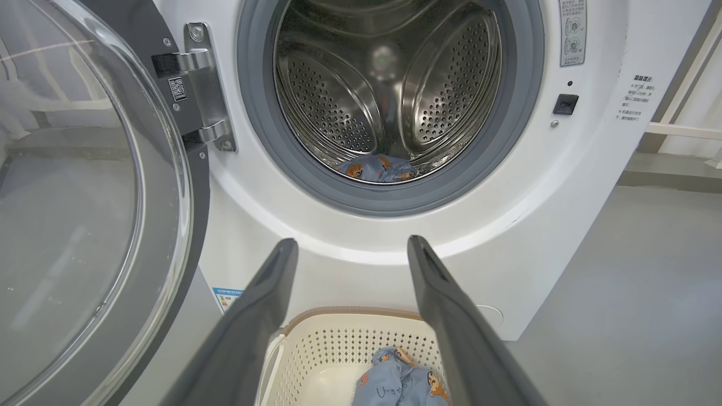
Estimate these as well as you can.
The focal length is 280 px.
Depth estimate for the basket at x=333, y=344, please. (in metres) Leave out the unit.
0.480
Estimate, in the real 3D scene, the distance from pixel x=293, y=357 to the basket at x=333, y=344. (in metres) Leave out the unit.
0.081
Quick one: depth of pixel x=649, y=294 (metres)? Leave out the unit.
0.645
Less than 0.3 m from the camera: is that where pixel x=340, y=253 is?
No
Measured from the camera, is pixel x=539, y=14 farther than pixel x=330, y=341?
No
